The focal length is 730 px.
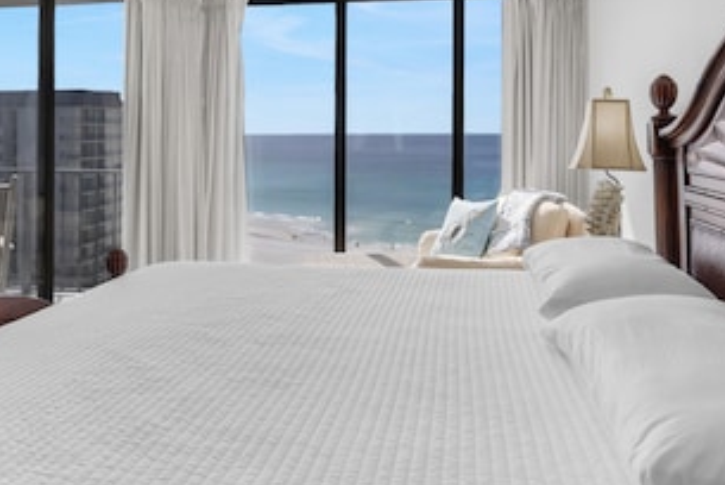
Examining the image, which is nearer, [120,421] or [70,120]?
[120,421]

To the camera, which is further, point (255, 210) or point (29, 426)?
point (255, 210)

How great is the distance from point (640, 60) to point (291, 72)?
2.88 meters

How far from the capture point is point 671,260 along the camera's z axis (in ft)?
8.61

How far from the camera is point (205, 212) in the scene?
562 cm

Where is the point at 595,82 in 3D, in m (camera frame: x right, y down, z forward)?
(1.52, -1.06, 4.73)

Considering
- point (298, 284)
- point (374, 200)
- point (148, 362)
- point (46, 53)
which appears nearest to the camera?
point (148, 362)

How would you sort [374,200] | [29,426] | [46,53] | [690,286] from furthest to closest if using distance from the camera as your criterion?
[374,200], [46,53], [690,286], [29,426]

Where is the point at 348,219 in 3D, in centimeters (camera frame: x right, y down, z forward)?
(-11, -19, 571)

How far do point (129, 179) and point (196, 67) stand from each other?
39.0 inches

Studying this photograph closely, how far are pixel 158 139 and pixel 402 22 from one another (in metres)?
2.03

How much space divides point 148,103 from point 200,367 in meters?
4.17

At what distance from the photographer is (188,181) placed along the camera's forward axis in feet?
18.3

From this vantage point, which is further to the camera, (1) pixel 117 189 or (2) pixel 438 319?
(1) pixel 117 189

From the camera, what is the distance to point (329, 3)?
216 inches

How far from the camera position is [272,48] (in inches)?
222

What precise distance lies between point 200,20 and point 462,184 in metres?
2.36

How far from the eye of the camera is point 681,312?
145 centimetres

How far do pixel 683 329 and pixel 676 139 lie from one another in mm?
1393

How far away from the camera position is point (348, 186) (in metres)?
5.66

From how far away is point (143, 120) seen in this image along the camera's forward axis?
533 cm

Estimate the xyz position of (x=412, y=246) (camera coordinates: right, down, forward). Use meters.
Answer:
(0.39, 0.01, 5.73)

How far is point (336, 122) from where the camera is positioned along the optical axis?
18.4ft
